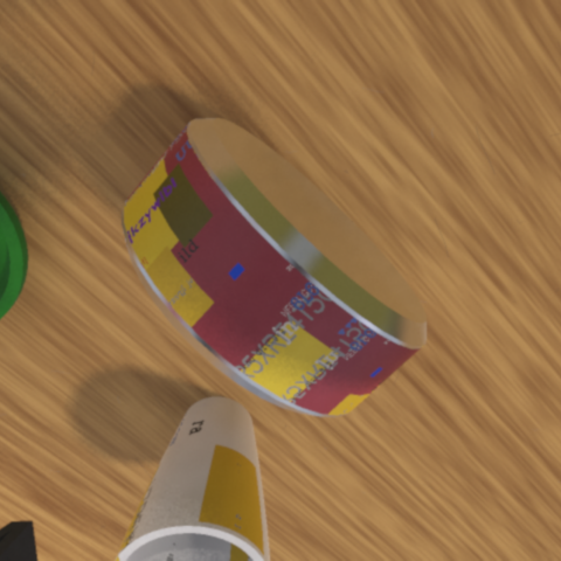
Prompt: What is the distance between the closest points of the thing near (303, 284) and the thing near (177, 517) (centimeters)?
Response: 4.4 cm

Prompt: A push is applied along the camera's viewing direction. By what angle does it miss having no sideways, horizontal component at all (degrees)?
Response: 23°

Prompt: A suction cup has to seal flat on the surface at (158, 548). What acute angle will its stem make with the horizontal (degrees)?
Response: 7°

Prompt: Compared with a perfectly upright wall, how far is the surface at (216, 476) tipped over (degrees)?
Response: 6°

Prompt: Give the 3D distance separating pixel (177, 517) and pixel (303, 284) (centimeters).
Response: 8.5 cm

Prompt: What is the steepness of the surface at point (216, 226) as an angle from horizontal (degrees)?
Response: 32°

